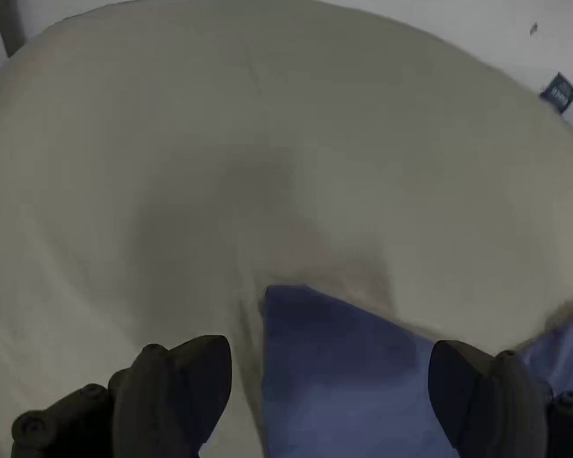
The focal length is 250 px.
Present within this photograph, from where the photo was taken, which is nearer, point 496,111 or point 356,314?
point 356,314

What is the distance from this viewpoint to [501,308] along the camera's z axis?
0.484ft

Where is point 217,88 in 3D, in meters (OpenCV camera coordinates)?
(-0.073, -0.137, 0.220)

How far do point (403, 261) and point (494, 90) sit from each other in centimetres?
49.7

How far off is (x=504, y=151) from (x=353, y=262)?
29.2 centimetres

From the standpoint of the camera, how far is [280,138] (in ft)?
0.64

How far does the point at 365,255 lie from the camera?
6.24 inches

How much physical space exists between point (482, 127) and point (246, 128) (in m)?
0.31

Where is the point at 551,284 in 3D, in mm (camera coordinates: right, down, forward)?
(283, 61, 161)

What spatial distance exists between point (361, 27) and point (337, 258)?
451 millimetres

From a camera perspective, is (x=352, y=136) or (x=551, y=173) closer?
(x=352, y=136)

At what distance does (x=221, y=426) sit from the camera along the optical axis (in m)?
0.11

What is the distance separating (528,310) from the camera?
14.7cm

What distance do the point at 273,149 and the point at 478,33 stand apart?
73.0cm

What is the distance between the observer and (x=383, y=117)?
22.5cm

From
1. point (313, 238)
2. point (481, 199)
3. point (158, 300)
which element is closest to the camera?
point (158, 300)

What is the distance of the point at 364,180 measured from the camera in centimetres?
18.6

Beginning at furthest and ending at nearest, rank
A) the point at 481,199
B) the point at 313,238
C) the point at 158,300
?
1. the point at 481,199
2. the point at 313,238
3. the point at 158,300

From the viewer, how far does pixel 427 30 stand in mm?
443

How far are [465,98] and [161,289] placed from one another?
1.450ft

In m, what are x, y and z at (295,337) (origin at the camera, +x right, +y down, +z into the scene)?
(0.004, 0.061, 0.134)

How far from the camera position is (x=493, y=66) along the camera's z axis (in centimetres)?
46.9
